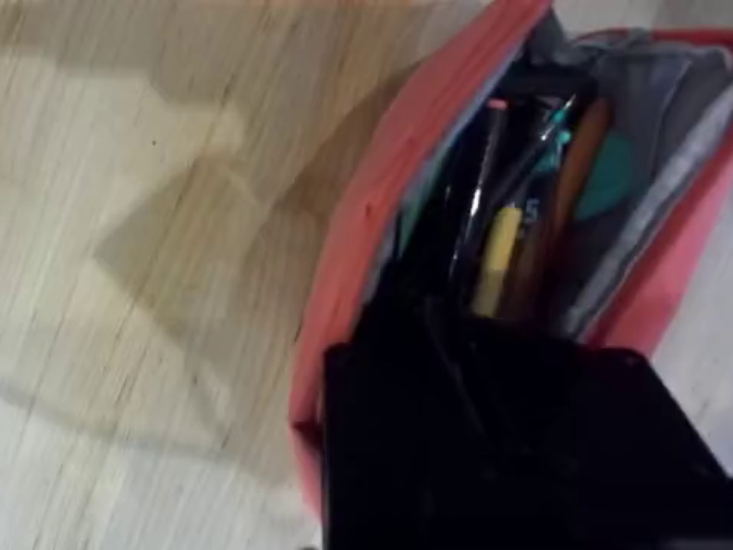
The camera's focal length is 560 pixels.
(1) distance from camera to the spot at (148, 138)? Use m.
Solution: 0.206 meters
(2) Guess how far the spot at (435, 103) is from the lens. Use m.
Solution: 0.172 meters
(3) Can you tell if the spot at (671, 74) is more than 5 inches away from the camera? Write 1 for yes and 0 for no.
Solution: 1
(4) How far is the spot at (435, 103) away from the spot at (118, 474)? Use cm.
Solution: 19.8 centimeters
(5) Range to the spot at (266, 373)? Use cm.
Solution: 23.7 centimeters
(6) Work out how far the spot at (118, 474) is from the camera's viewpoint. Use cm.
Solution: 23.1 centimeters
